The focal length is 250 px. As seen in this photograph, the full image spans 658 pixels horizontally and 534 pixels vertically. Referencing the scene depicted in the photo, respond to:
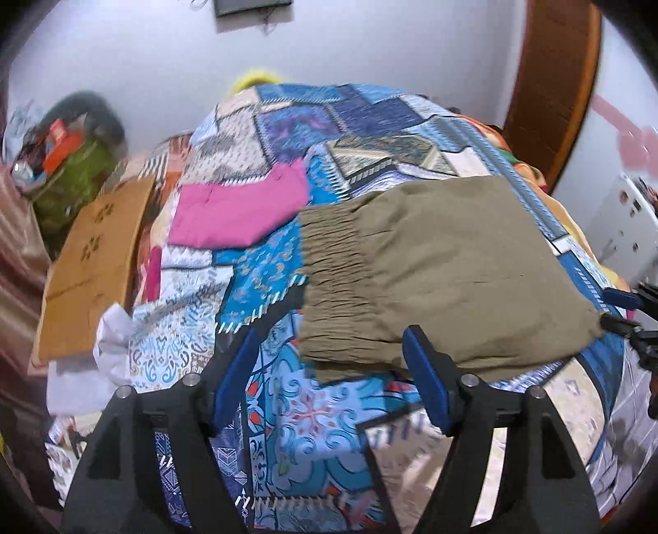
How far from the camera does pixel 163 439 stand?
0.553 ft

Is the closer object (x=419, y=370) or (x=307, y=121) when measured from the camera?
(x=419, y=370)

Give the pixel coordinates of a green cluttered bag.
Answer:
(69,168)

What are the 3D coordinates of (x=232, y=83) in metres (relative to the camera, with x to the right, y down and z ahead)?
(-0.548, -1.011, 1.060)

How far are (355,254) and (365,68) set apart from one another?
159.0cm

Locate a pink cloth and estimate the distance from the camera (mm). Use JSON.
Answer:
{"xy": [238, 209], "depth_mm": 401}

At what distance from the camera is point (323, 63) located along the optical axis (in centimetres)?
112.9

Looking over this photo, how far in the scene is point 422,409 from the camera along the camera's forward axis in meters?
0.14

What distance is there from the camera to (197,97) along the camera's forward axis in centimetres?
104.1

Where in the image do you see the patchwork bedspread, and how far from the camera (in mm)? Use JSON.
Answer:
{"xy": [296, 131], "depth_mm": 548}

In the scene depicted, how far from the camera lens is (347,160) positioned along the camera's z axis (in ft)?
1.27

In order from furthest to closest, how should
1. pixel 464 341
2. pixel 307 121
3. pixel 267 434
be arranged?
pixel 307 121
pixel 267 434
pixel 464 341

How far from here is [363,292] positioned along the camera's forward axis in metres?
0.18

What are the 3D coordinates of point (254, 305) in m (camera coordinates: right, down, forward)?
(-0.088, 0.048, 0.281)

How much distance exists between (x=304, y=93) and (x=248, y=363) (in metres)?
0.77

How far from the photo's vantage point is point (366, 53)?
1.13 m

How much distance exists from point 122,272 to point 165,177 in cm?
44.4

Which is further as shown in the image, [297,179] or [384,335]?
[297,179]

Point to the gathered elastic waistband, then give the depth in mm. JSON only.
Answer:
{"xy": [333, 283], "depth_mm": 193}

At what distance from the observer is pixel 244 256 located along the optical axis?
1.208 ft

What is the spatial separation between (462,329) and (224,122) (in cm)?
69.4
